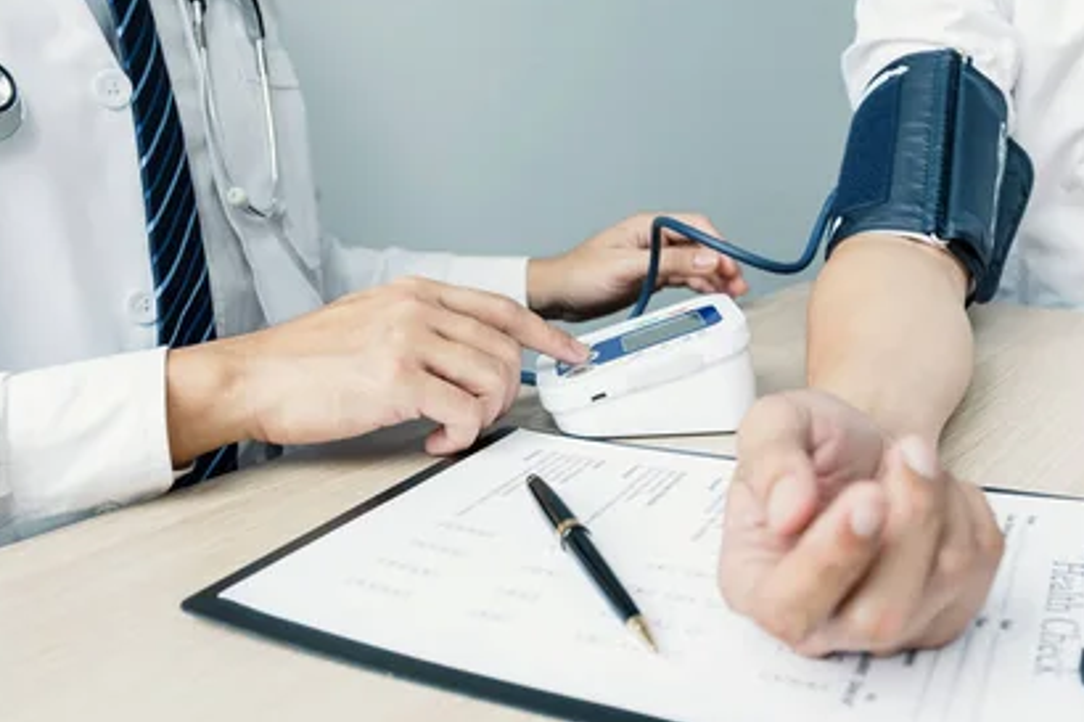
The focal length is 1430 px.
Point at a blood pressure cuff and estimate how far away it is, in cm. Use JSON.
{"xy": [937, 165], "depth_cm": 72.3}
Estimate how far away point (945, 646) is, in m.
0.437
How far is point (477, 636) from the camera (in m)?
0.459
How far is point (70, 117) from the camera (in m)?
0.714
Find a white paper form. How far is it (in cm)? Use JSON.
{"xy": [715, 662], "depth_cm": 43.6}
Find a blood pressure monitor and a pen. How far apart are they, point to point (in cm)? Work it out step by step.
Blood pressure monitor: at (657, 374), depth ≈ 62.9 cm
Pen: at (590, 559), depth ≈ 48.2 cm
Offset across the image ≈ 6.8 cm
Depth offset = 62.9 − 48.2 = 14.7 cm
Total distance = √(offset across the image² + depth offset²) = √(6.8² + 14.7²) = 16.2 cm
